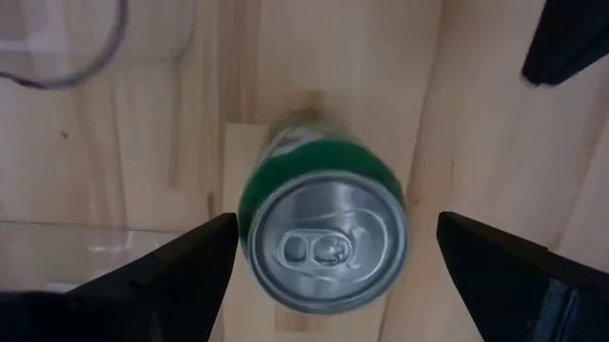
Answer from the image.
Tell me the distance from the viewpoint to the upright green can @ (327, 237).
A: 101 mm
B: 202 mm
A
What's the as-the-crow-flies distance from pixel (329, 36) to the upright green can @ (327, 237)?
A: 296 mm
B: 70 mm
C: 144 mm
D: 34 mm
C
how far between pixel (255, 313) and pixel (91, 57)
A: 220 mm
B: 58 mm
C: 30 mm
D: 113 mm
A
Range to pixel (255, 313)?
A: 507 mm
B: 1998 mm
C: 255 mm
D: 1006 mm
C
distance pixel (194, 77) and pixel (280, 244)
A: 260 mm
B: 145 mm
B
So how far away from us is pixel (333, 197) in this picture?
A: 182 mm
B: 99 mm
B
Looking at this photo, what's the depth of pixel (565, 272)?
A: 63 mm
B: 37 mm
A
